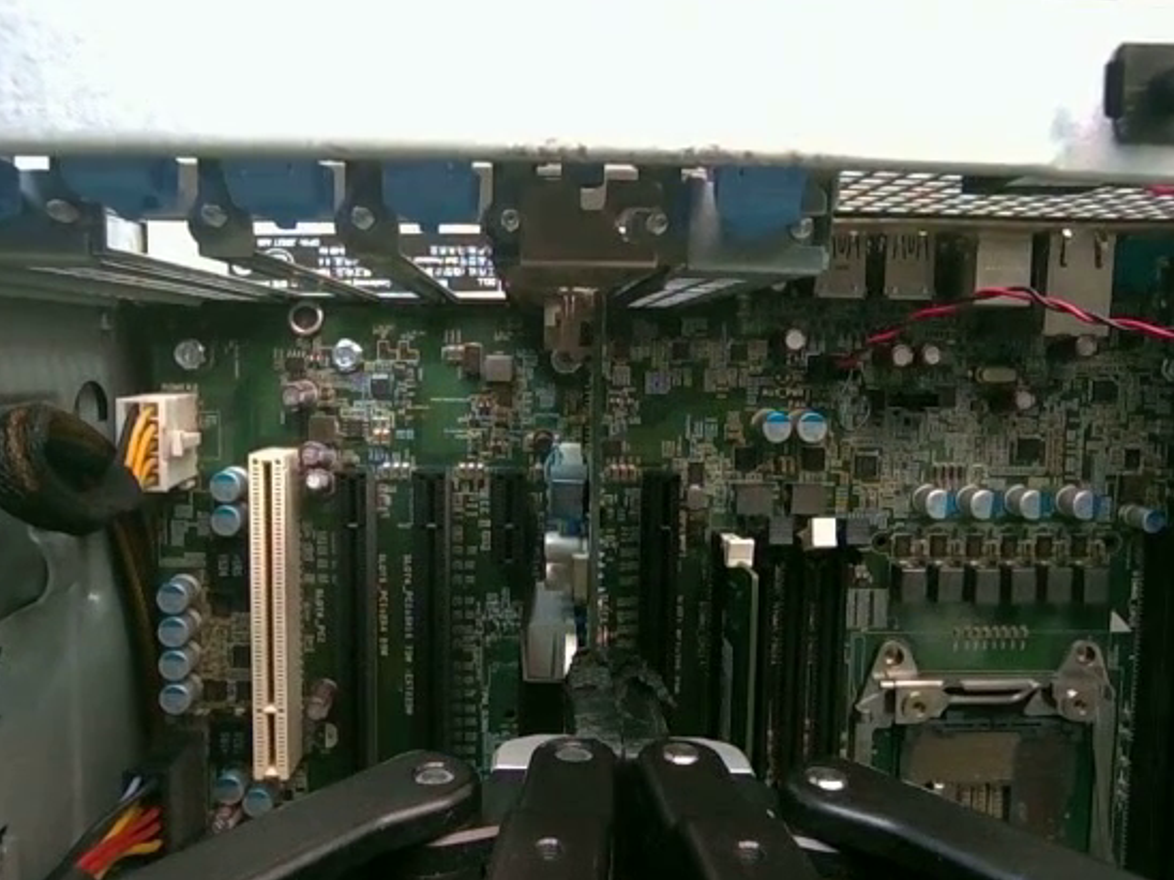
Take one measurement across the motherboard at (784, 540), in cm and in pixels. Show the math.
Actual size ≈ 27.2 cm
Opposite edges: (161, 519), (1139, 552)
Size in the image = √((1139 − 161)² + (552 − 519)²) = 979 px
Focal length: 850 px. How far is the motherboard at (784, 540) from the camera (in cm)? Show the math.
Distance from the camera = focal length × actual size ÷ size in the image = 850 × 27.2 ÷ 979 = 23.6 cm
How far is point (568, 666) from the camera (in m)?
0.164
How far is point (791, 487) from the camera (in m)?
0.230
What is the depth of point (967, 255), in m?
0.206
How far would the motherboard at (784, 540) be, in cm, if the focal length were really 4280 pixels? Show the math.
Distance from the camera = focal length × actual size ÷ size in the image = 4280 × 27.2 ÷ 979 = 118.9 cm
